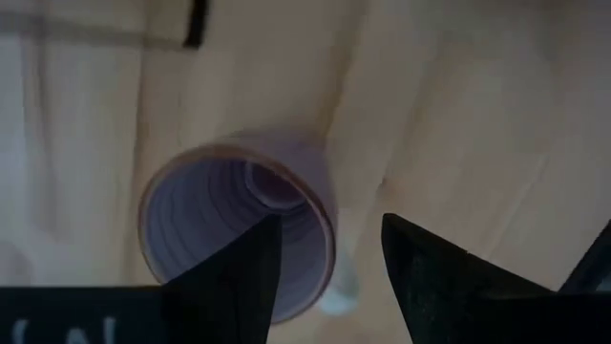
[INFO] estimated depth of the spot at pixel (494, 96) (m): 0.209
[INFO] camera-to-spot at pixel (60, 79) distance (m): 0.227
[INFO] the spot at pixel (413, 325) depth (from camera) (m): 0.082
